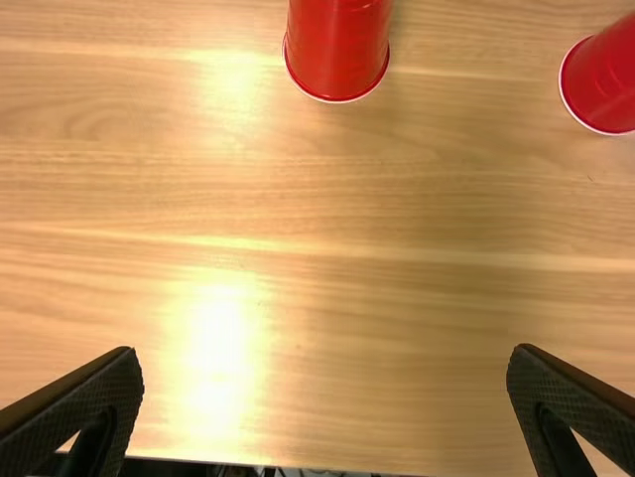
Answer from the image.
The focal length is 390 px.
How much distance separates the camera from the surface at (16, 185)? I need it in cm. I'd estimate 32.8 cm.
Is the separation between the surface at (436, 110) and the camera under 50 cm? yes
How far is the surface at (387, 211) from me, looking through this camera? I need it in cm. About 33.1 cm.
